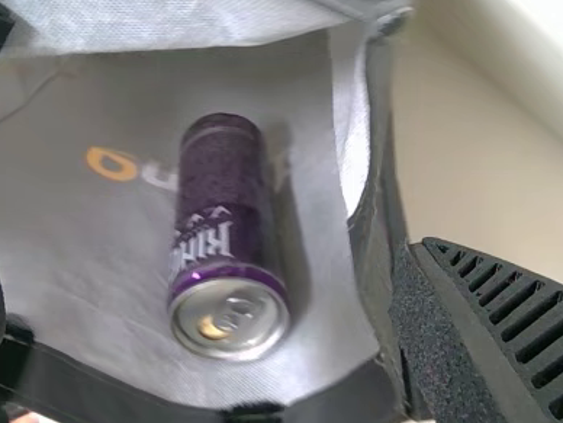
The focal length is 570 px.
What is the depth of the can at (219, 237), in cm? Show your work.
Actual size ~ 5.1 cm
Edges: (172, 245), (273, 230)
Apparent size = sqrt((273 - 172)**2 + (245 - 230)**2) = 102 px
Distance from the camera = focal length * actual size / apparent size = 570 * 5.1 / 102 = 28.5 cm
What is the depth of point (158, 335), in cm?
27.5
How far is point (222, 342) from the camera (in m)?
0.270
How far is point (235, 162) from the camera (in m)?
0.322
